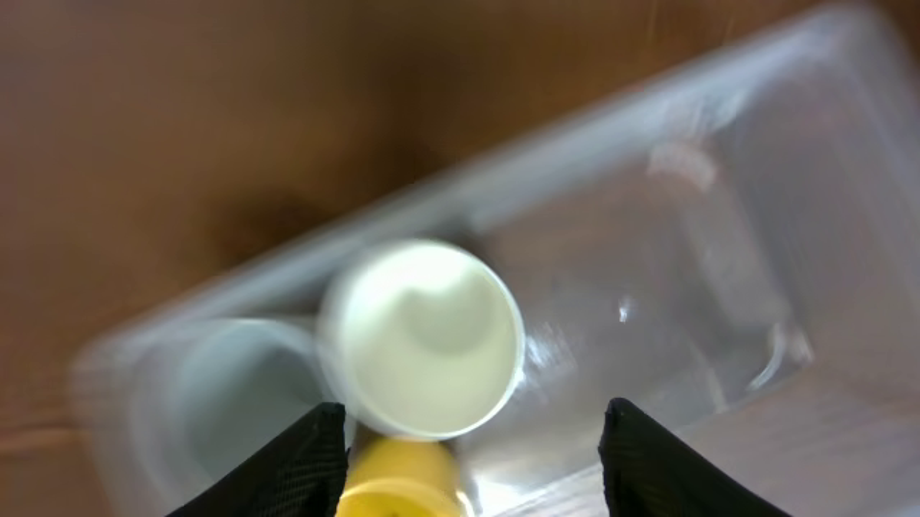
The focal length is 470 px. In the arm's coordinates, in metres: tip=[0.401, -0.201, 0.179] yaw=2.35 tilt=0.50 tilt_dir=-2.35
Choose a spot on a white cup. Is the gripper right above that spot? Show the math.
White cup: pixel (420, 315)
Where the gripper would land: (462, 347)
Offset right in the image ~ -0.018 m
Offset up in the image ~ 0.014 m
Image right, in the arm's axes = (cos(yaw), sin(yaw)) = (cos(2.35), sin(2.35)) = (-0.703, 0.711)
Image up, in the arm's axes = (-sin(yaw), cos(yaw)) = (-0.711, -0.703)
Move = offset right * image right + offset up * image up = -0.018 * (-0.703, 0.711) + 0.014 * (-0.711, -0.703) = (0.003, -0.023) m
Goal = tip + move = (0.401, -0.201) + (0.003, -0.023) = (0.404, -0.224) m
Length of the move = sqrt(0.003**2 + (-0.023)**2) = 0.023 m
Lined up (within 0.02 m)? 0.023 >= 0.02, so no
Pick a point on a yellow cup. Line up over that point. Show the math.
Yellow cup: pixel (400, 486)
Where the gripper would land: (462, 347)
Offset right in the image ~ -0.026 m
Offset up in the image ~ -0.057 m
Image right, in the arm's axes = (cos(yaw), sin(yaw)) = (cos(2.35), sin(2.35)) = (-0.703, 0.711)
Image up, in the arm's axes = (-sin(yaw), cos(yaw)) = (-0.711, -0.703)
Move = offset right * image right + offset up * image up = -0.026 * (-0.703, 0.711) + (-0.057) * (-0.711, -0.703) = (0.059, 0.022) m
Goal = tip + move = (0.401, -0.201) + (0.059, 0.022) = (0.460, -0.179) m
Length of the move = sqrt(0.059**2 + 0.022**2) = 0.063 m
Lined up before moving (within 0.02 m)? 0.063 >= 0.02, so no
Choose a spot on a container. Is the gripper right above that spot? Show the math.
Container: pixel (692, 224)
Where the gripper would land: (462, 347)
Offset right in the image ~ 0.135 m
Offset up in the image ~ 0.063 m
Image right, in the arm's axes = (cos(yaw), sin(yaw)) = (cos(2.35), sin(2.35)) = (-0.703, 0.711)
Image up, in the arm's axes = (-sin(yaw), cos(yaw)) = (-0.711, -0.703)
Move = offset right * image right + offset up * image up = 0.135 * (-0.703, 0.711) + 0.063 * (-0.711, -0.703) = (-0.140, 0.052) m
Goal = tip + move = (0.401, -0.201) + (-0.140, 0.052) = (0.261, -0.149) m
Length of the move = sqrt((-0.140)**2 + 0.052**2) = 0.149 m
Lined up (within 0.02 m)? 0.149 >= 0.02, so no
